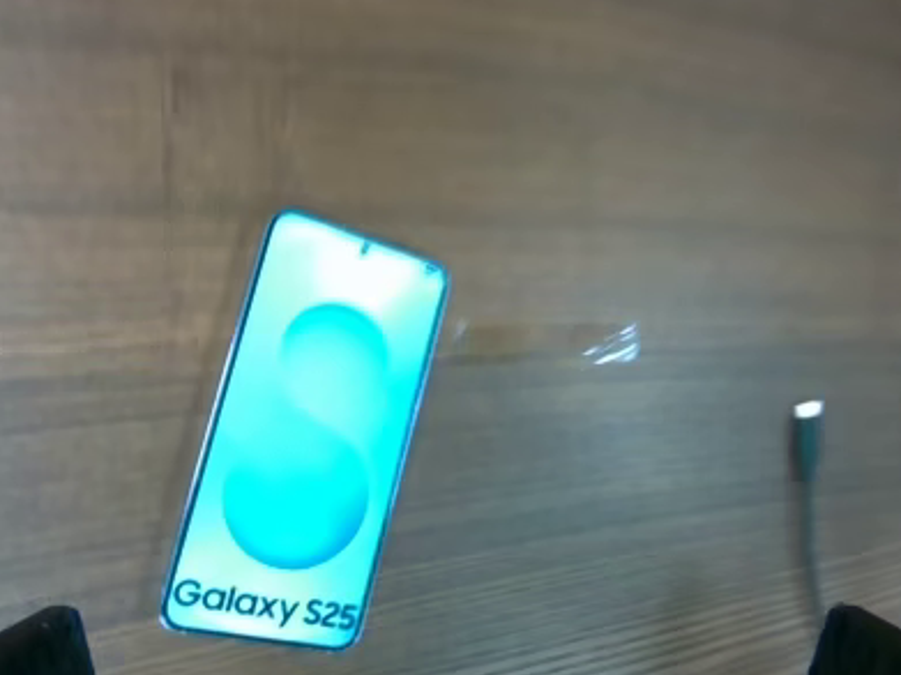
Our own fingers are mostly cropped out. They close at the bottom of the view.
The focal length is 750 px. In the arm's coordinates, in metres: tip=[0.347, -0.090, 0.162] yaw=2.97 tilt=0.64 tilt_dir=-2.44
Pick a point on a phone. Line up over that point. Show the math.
Phone: pixel (305, 448)
Going straight down, the gripper lands at: (234, 488)
Error right in the image ≈ 0.024 m
Error up in the image ≈ 0.013 m
Image right, in the arm's axes = (cos(yaw), sin(yaw)) = (cos(2.97), sin(2.97)) = (-0.985, 0.171)
Image up, in the arm's axes = (-sin(yaw), cos(yaw)) = (-0.171, -0.985)
Move = error right · image right + error up · image up = 0.024 · (-0.985, 0.171) + 0.013 · (-0.171, -0.985) = (-0.026, -0.009) m
Target = tip + move = (0.347, -0.090) + (-0.026, -0.009) = (0.321, -0.099) m
Length of the move = √((-0.026)² + (-0.009)²) = 0.028 m
Lined up before the move (within 0.02 m)? 0.028 ≥ 0.02, so no
